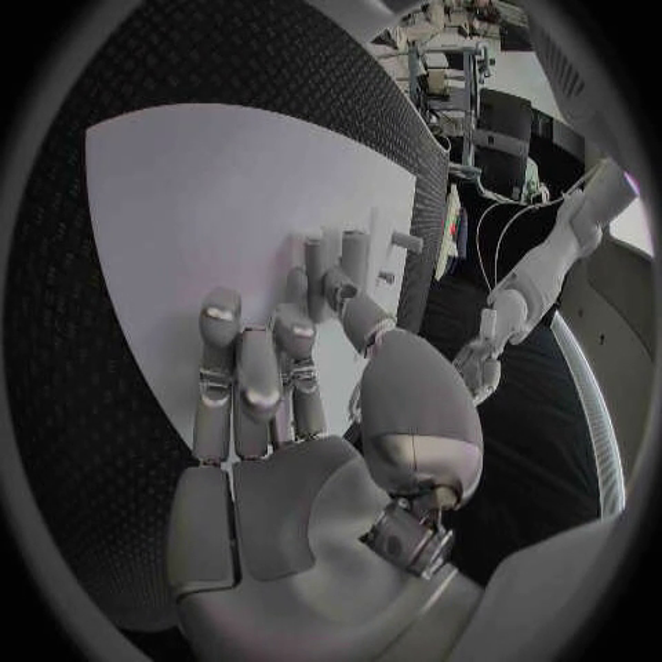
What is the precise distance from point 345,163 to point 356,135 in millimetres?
33

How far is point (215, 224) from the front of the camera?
3.32 inches

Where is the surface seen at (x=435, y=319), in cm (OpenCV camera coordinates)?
(119.6, -9.6, 182.9)

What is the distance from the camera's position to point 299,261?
0.14m

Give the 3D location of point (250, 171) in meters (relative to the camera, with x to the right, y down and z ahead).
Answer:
(-0.044, -0.074, 0.088)

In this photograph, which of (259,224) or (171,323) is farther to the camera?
(259,224)

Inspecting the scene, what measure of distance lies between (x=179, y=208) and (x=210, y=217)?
0.056 feet

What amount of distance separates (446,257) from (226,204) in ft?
5.94

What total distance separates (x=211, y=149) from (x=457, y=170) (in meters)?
1.38

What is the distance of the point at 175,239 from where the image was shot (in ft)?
0.23

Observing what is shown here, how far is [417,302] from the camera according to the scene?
1.810 ft

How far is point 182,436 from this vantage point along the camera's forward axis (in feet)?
0.32

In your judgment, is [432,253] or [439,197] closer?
[439,197]

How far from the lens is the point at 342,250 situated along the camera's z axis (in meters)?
0.14

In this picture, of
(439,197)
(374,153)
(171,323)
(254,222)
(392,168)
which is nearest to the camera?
(171,323)

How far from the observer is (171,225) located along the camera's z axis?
6.7cm

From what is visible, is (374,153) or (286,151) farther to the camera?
(374,153)

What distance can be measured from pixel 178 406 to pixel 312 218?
14.3cm

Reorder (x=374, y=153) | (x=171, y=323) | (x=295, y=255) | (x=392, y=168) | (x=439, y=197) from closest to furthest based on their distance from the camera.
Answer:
(x=171, y=323) < (x=295, y=255) < (x=374, y=153) < (x=392, y=168) < (x=439, y=197)

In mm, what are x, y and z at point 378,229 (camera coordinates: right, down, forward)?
(64, -99, 209)

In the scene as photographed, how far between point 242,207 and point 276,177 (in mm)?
29

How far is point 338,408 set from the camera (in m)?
0.29

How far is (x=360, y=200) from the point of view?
171mm
